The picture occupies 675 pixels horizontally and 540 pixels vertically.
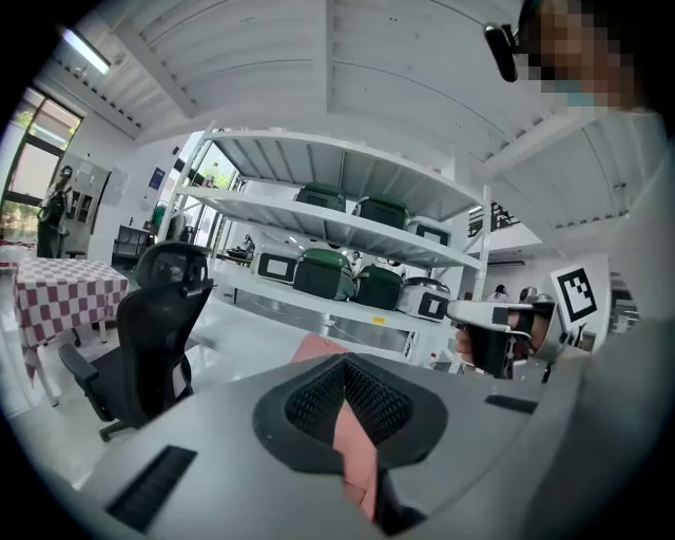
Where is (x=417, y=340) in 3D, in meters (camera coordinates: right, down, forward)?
(0.679, 0.607, 1.267)

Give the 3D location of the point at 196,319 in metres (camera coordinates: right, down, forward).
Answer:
(-0.688, 0.227, 0.594)

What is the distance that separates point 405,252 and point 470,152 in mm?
1594

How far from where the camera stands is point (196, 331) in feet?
2.18

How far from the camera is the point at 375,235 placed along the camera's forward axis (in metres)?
0.85

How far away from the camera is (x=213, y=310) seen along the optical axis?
999 millimetres

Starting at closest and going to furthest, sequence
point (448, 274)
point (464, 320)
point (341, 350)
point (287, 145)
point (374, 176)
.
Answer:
point (464, 320), point (341, 350), point (287, 145), point (374, 176), point (448, 274)

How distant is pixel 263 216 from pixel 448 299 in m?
1.39

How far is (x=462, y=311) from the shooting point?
15.9cm

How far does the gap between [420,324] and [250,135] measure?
4.600 ft

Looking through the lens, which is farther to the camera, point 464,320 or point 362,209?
point 362,209

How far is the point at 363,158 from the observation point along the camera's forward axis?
79.7 centimetres

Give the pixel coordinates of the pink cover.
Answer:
[355, 448]

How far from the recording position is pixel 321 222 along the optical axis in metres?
0.86

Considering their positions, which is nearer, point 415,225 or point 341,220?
point 341,220

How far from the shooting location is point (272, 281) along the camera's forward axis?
35.57 inches

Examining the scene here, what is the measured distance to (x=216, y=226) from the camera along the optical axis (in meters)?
4.28

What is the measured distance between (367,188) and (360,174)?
16.2 cm
